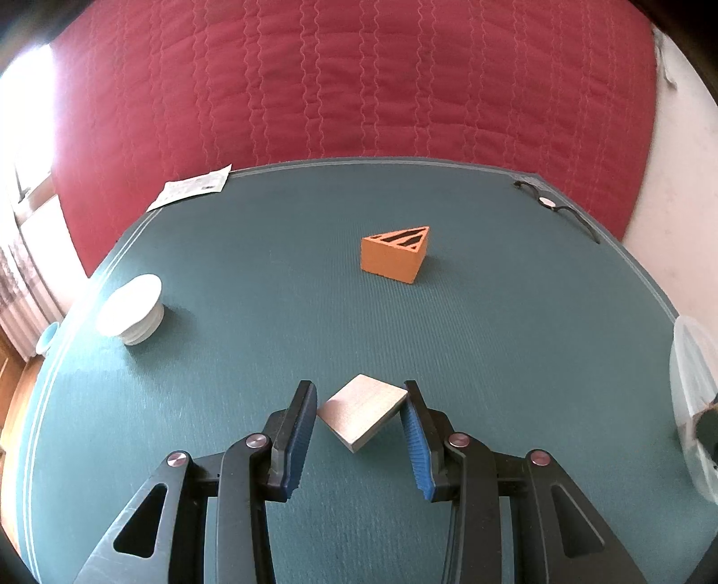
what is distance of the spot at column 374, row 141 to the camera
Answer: 0.43 m
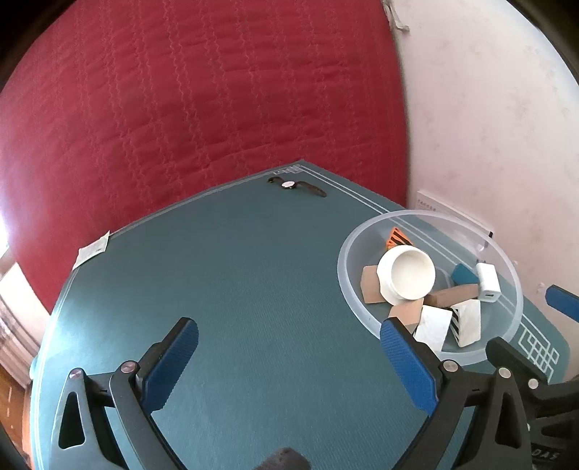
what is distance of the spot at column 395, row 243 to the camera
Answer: 0.24 m
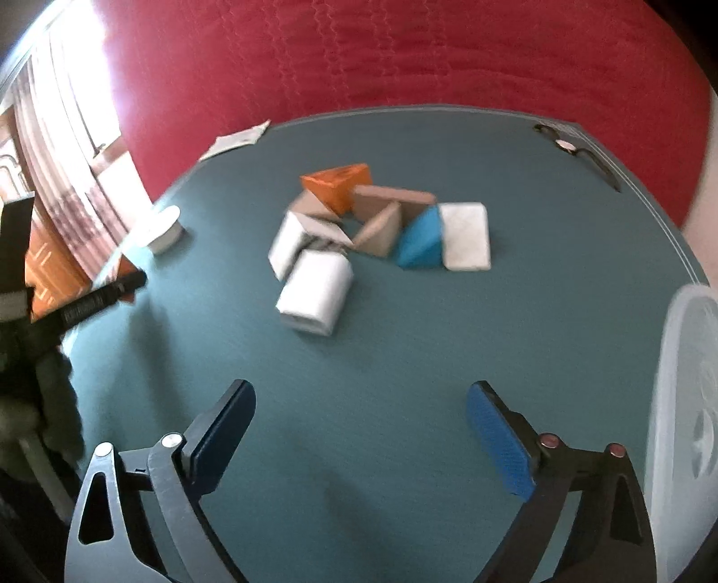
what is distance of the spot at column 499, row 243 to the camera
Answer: 0.18 m
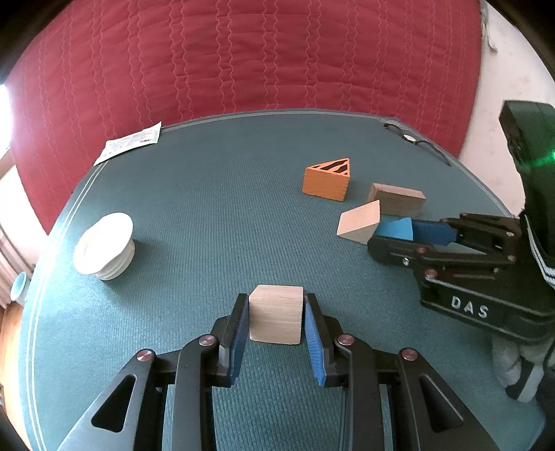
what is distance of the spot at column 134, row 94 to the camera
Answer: 0.31 m
